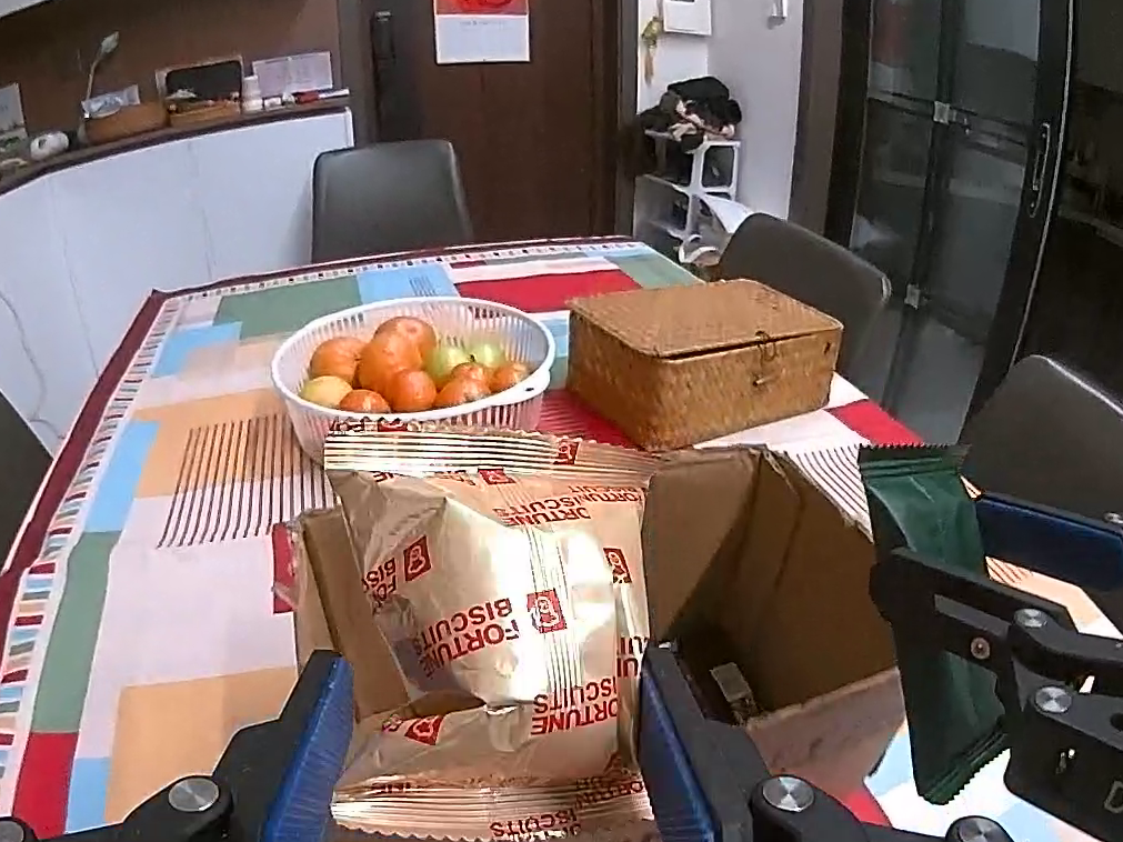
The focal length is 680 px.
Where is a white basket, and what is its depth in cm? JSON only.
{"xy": [462, 320], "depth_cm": 71.5}
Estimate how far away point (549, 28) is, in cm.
201.0
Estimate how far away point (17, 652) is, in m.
0.40
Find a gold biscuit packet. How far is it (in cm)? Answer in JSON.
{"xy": [499, 561], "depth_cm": 10.8}
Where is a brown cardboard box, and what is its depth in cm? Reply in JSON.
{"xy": [747, 545], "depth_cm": 35.3}
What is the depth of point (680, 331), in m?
0.58
